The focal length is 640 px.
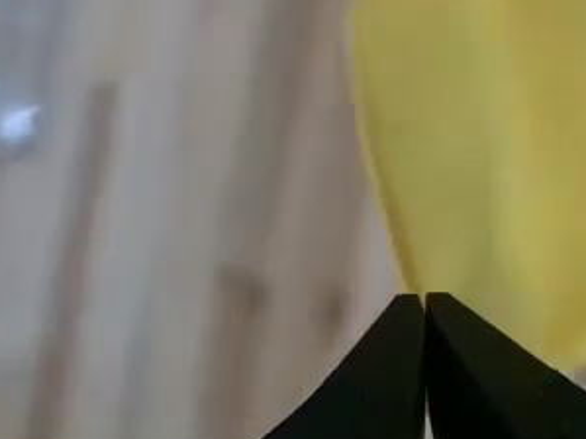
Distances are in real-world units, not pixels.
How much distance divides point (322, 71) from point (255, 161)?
56mm

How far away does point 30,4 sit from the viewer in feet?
1.414

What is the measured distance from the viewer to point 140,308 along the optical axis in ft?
1.178

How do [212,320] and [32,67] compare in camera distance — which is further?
[32,67]

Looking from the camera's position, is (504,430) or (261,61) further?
(261,61)

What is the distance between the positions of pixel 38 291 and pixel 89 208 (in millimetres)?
67

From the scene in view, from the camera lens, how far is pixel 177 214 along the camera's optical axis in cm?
34.7

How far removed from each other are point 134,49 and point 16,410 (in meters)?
0.236

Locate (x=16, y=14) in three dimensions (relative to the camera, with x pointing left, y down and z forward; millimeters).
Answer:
(182, -136, 438)

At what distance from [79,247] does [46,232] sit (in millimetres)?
33

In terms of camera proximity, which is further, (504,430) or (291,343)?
(291,343)

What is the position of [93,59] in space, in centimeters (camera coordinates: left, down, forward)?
(11.8, -9.6, 39.3)

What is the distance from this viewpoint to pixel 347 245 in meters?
0.286

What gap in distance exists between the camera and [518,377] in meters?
0.071

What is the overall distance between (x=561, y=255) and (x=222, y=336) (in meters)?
0.174

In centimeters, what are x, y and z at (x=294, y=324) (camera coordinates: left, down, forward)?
(-0.2, 4.9, 30.0)

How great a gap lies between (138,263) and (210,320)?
0.060 meters

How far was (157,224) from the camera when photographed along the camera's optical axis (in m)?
0.356

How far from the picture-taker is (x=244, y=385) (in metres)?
0.316

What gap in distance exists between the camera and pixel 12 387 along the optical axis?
0.420 m

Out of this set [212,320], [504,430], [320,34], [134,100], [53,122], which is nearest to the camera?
[504,430]

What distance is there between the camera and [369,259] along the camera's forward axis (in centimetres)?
28.0

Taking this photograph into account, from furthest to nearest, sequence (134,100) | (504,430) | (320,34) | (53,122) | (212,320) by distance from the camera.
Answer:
1. (53,122)
2. (134,100)
3. (212,320)
4. (320,34)
5. (504,430)
